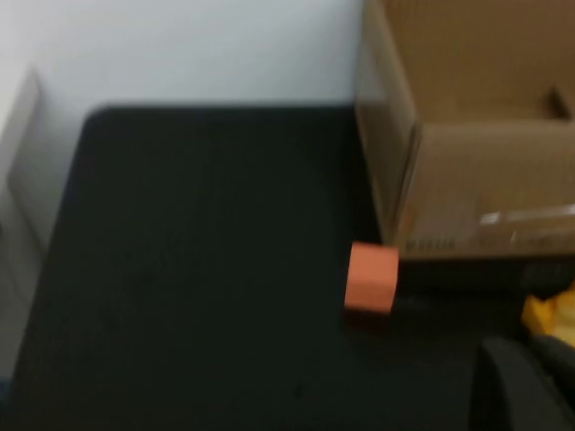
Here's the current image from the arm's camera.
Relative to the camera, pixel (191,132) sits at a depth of 63.9 centimeters.
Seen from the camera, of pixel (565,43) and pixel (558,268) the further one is pixel (565,43).
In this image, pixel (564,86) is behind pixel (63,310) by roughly 16.7 centimeters.
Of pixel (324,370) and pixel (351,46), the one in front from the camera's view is pixel (324,370).
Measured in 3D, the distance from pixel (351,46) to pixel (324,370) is 35.0 centimeters.
